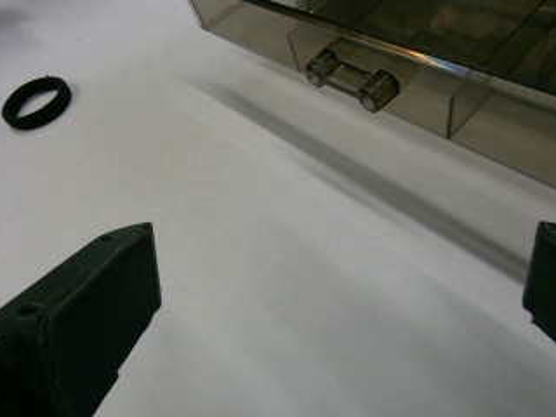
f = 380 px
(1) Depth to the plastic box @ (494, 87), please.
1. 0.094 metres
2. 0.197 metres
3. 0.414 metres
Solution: 1. 0.094 metres
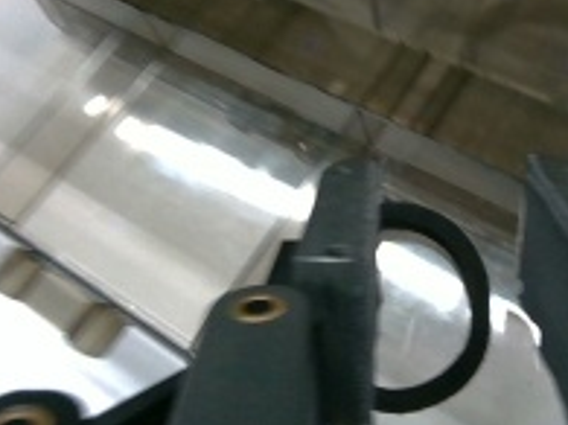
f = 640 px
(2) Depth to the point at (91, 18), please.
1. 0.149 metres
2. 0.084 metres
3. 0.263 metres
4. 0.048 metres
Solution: 3. 0.263 metres
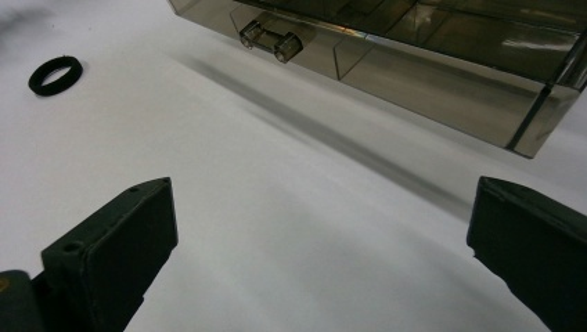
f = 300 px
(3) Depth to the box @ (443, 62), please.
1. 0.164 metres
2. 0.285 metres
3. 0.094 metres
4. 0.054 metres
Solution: 3. 0.094 metres
